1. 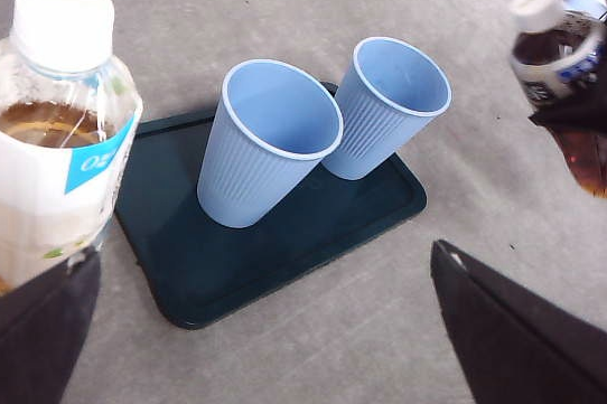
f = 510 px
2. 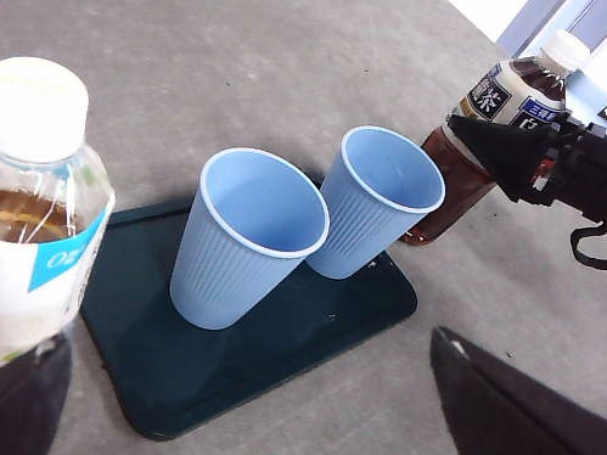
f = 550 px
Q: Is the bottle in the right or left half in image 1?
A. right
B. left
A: B. left
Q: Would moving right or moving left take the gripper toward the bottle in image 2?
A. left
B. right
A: A. left
